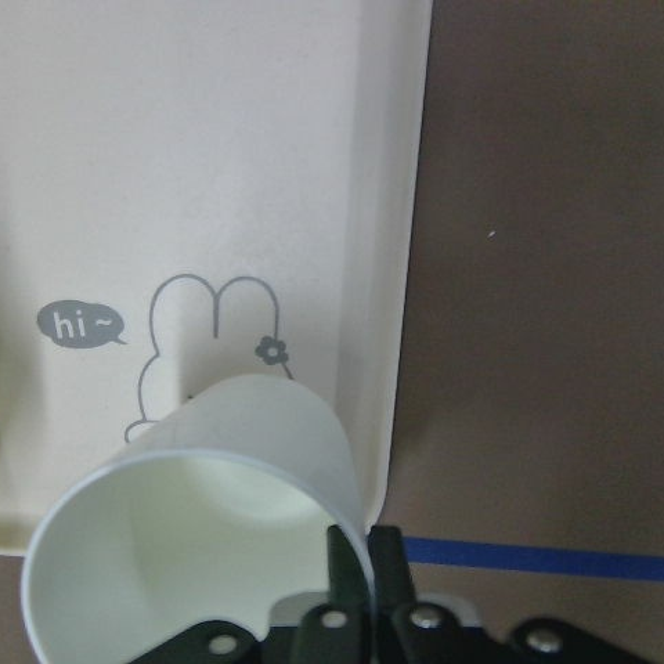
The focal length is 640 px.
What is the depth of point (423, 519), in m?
0.226
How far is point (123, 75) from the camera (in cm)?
19.0
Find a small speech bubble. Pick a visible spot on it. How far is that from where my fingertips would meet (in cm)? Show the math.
Where the fingertips would meet: at (372, 564), depth: about 16.0 cm
Small speech bubble: at (75, 324), depth: about 21.0 cm
Ahead = object depth - fingertip depth = 21.0 - 16.0 = 5.0 cm
Right of the fingertips: about -9.3 cm
Down from the fingertips: about -6.1 cm
Distance = sqrt(ahead^2 + right^2 + down^2) = sqrt(5.0^2 + (-9.3)^2 + (-6.1)^2) = 12.2 cm
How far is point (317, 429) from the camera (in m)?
0.178
